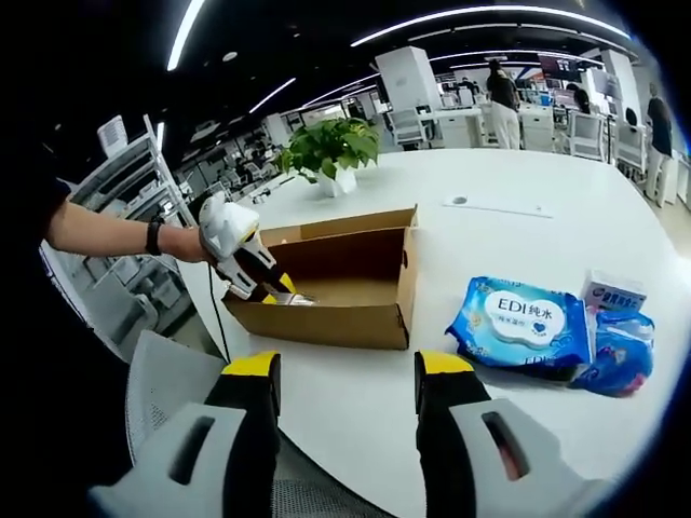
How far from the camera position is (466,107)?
3573 millimetres

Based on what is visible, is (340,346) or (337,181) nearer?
(340,346)

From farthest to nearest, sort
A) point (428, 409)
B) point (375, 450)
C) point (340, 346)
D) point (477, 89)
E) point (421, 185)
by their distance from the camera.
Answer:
1. point (477, 89)
2. point (421, 185)
3. point (340, 346)
4. point (375, 450)
5. point (428, 409)

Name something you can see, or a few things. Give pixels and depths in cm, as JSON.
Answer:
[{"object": "box", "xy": [346, 286], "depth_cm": 40.5}, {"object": "blue wet-wipe pack", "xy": [518, 324], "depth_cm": 18.8}]

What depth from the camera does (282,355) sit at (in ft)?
1.058

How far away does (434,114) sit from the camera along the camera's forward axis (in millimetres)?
2642

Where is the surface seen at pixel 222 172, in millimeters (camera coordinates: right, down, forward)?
(-3280, -2215, 5127)

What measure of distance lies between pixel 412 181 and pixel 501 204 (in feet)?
1.094

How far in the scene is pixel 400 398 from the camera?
0.217 meters

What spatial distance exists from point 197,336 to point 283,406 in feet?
6.520

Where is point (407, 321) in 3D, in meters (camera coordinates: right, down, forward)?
(0.074, 0.079, 0.260)

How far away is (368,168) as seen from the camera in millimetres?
1017

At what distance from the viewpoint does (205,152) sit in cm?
471.4

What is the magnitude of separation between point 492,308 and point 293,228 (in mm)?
461

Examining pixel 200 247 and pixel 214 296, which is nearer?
pixel 200 247

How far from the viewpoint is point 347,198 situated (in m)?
0.782

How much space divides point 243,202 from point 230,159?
488.2cm

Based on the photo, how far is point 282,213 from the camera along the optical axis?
35.63 inches
